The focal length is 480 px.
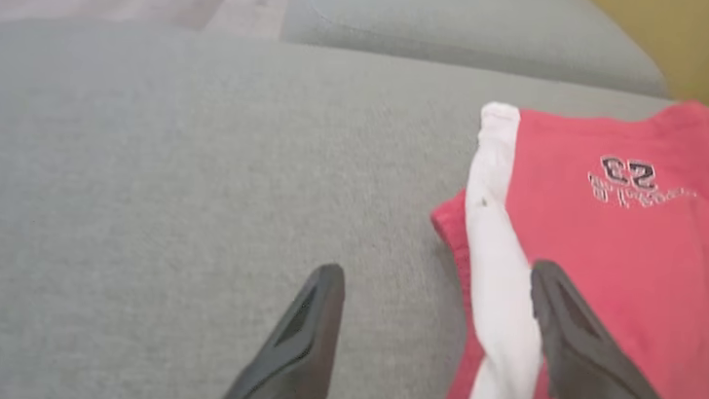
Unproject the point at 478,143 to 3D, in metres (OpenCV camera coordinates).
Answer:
(0.082, -0.037, 0.310)

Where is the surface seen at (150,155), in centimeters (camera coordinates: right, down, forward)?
(-10.5, -2.3, 27.0)

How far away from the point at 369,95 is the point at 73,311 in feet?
0.760

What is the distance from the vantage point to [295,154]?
0.282 m

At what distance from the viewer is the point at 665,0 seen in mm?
752

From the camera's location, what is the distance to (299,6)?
67.3 cm

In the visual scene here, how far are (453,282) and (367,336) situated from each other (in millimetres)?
50

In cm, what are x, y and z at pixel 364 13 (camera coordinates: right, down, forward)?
(1.5, -23.2, 61.7)

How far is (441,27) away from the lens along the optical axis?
618 mm

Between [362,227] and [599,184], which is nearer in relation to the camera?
[362,227]

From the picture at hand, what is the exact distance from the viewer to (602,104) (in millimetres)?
413

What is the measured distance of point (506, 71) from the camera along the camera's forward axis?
62.0cm

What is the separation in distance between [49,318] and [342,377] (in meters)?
0.110

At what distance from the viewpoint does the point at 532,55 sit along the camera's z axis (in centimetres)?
62.1

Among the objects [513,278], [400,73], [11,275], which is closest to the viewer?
[513,278]

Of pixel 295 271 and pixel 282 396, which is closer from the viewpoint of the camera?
pixel 282 396

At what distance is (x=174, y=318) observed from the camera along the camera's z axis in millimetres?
193

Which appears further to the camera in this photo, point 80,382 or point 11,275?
point 11,275

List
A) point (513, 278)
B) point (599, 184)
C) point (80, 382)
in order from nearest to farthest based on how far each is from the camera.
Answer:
point (513, 278) → point (80, 382) → point (599, 184)

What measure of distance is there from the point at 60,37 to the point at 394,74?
0.246 metres

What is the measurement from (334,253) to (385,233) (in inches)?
1.14

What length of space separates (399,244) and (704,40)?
704 millimetres

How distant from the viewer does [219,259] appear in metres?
0.217
